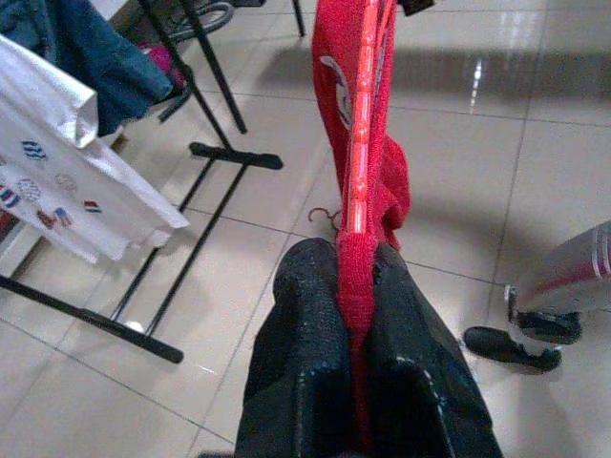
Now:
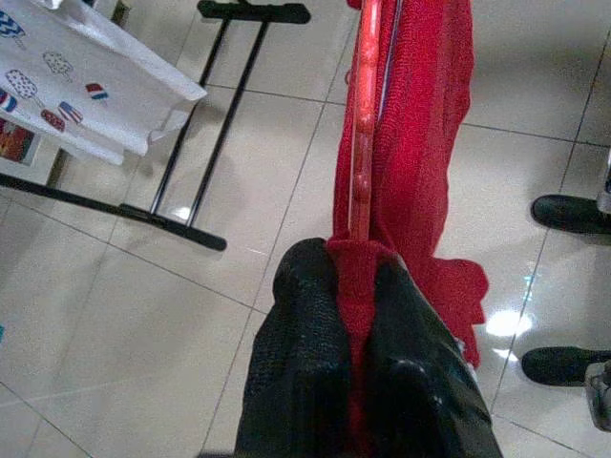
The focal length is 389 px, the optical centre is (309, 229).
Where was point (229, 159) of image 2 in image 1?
[195, 278]
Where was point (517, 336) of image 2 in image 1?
out of view
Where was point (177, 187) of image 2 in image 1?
[141, 299]
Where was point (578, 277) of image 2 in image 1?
[505, 404]
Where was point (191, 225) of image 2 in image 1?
[150, 335]
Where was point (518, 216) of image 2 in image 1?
hidden
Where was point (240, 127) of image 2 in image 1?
[210, 248]
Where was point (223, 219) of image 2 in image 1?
[183, 333]
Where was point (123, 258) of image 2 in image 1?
[69, 365]
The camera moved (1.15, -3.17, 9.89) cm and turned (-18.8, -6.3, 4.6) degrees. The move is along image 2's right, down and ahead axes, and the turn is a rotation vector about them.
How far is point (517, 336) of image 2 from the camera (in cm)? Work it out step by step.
Same point in image 1: out of view, so can't triangulate
Depth by eye ≈ 73.7 cm
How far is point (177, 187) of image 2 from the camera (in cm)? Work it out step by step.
Same point in image 1: (141, 299)
Lens distortion: small
With the camera's turn undone = (141, 299) rotated by (18.8, 6.3, -4.6) degrees = (192, 181)
Disparity in x = 192 − 177 = 15 px
Pixels from centre = 192 − 309 = -117 px
Depth = (focal length × move right − pixels from centre × move ahead) ÷ disparity = (389 × 1.15 − (-117) × 9.89) ÷ 15 = (447.35 − (-1157.13)) ÷ 15 = 1604.48 ÷ 15 = 107.0 cm
